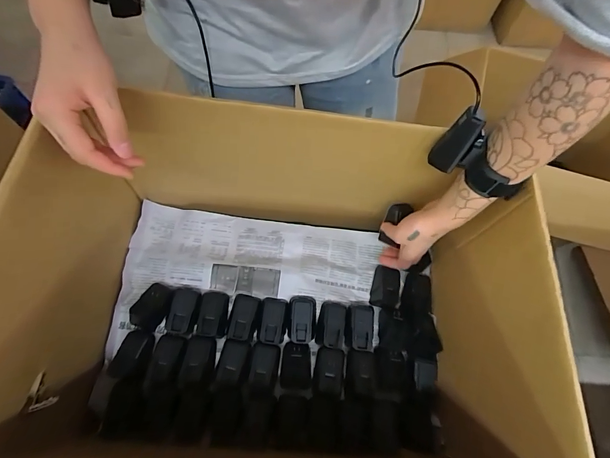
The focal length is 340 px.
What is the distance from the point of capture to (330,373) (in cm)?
49.2

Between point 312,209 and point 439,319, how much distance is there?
27.7 cm

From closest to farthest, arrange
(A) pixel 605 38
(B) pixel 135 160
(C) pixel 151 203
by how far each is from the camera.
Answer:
(A) pixel 605 38 < (B) pixel 135 160 < (C) pixel 151 203

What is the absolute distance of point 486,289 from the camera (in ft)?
1.378

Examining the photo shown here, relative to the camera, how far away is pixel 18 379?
0.348m

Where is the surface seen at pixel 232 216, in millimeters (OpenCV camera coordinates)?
(-127, -22, 603)

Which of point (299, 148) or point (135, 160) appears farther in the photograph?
point (299, 148)

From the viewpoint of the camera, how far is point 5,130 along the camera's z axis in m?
0.829

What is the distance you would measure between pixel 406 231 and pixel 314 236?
187 mm

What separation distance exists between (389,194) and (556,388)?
344 millimetres

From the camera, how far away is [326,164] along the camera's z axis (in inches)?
23.42

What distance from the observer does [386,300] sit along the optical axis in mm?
546

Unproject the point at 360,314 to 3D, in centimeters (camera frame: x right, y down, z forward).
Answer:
(8.6, 13.2, 53.1)

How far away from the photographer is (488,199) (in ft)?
1.227

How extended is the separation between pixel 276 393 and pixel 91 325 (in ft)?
0.903

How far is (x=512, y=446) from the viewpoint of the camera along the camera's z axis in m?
0.350

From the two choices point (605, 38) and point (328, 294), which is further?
point (328, 294)

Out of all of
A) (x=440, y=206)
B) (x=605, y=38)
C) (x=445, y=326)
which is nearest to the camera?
(x=605, y=38)

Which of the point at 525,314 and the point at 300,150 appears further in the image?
the point at 300,150

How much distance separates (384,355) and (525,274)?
237mm

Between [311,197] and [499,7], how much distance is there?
56.31 inches

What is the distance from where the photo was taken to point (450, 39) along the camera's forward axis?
1485 mm

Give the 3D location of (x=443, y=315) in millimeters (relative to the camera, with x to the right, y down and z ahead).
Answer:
(209, 131, 518)
